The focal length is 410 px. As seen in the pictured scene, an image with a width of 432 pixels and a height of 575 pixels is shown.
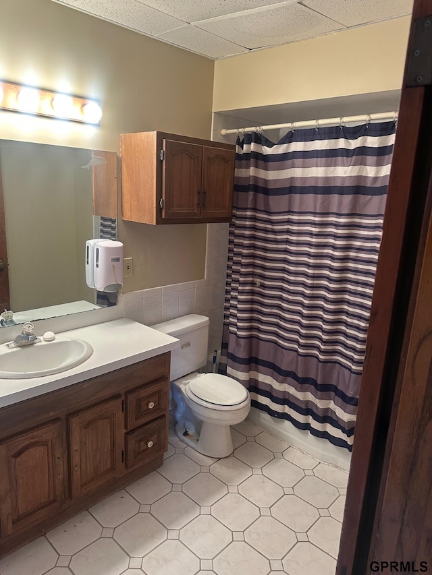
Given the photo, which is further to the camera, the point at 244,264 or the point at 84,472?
the point at 244,264

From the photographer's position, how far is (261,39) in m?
2.25

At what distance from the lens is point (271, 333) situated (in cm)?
272

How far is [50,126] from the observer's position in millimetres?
1999

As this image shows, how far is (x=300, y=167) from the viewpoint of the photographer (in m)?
2.39

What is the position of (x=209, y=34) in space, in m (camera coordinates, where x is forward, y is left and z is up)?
(2.23, 0.04, 1.40)

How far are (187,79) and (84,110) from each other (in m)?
0.80

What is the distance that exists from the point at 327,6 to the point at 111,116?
120cm

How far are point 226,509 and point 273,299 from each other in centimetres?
125

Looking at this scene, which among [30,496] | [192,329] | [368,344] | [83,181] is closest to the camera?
[368,344]

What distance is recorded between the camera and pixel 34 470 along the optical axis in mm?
1761

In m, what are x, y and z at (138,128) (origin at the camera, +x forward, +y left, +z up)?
(2.38, 0.45, 0.93)

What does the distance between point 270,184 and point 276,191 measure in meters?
0.06

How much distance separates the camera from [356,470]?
0.69 metres

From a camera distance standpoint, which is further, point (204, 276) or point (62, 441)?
point (204, 276)

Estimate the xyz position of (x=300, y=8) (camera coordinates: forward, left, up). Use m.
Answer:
(1.85, -0.39, 1.28)

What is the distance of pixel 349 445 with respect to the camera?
240cm

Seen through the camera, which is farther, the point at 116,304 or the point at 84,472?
the point at 116,304

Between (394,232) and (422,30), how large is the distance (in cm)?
27

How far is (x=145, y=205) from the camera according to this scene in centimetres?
224

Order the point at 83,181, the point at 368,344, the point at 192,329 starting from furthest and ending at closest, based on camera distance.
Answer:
1. the point at 192,329
2. the point at 83,181
3. the point at 368,344

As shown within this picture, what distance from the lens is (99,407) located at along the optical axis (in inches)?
76.6

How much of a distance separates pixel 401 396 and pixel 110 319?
2.06 m
